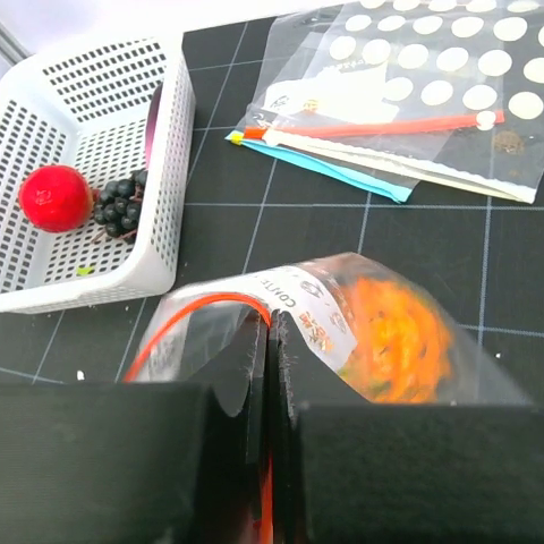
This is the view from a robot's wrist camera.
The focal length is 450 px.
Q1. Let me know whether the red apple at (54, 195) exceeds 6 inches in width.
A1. nope

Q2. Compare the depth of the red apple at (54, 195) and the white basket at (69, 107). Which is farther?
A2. white basket

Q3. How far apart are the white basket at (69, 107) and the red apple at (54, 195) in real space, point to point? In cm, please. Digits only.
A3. 19.0

